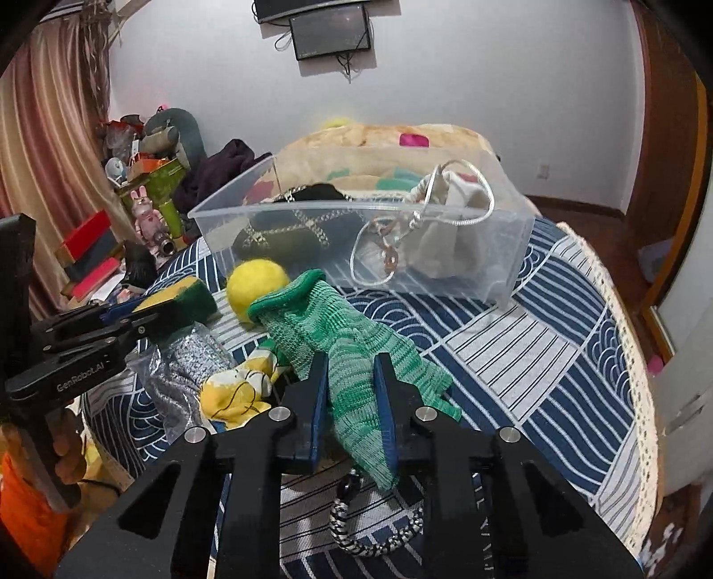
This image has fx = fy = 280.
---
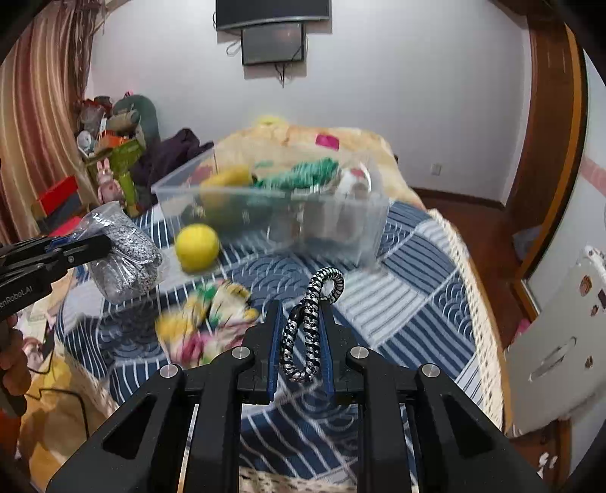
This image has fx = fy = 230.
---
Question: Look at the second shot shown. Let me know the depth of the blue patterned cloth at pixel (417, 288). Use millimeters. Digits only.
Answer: 203

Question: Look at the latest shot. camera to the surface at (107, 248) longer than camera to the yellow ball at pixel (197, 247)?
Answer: no

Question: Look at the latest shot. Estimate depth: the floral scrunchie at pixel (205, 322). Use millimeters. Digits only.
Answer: 159

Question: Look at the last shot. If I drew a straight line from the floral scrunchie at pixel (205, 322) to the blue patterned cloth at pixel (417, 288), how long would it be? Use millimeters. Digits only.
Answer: 190

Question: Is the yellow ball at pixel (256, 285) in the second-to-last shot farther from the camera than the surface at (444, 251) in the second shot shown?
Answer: no

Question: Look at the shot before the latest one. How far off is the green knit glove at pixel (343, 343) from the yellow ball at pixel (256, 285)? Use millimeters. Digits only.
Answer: 87

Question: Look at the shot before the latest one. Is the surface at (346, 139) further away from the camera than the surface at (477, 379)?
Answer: yes

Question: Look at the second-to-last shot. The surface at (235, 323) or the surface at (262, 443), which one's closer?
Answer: surface at (262, 443)

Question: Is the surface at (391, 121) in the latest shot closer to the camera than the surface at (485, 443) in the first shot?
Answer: no

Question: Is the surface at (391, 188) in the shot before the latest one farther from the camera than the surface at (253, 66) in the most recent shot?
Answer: no

